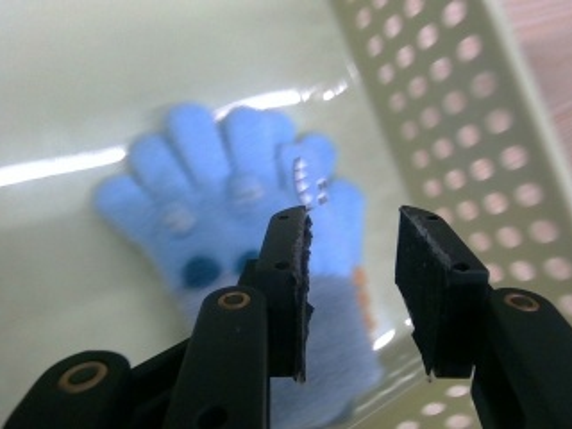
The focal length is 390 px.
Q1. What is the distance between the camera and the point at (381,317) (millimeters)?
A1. 190 millimeters

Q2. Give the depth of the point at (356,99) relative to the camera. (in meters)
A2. 0.204 meters

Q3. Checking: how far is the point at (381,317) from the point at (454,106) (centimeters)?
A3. 10.5 centimeters

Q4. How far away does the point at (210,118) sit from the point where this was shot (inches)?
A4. 6.6 inches

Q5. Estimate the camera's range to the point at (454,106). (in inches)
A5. 6.1 inches

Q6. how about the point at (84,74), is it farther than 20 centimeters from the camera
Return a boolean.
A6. false

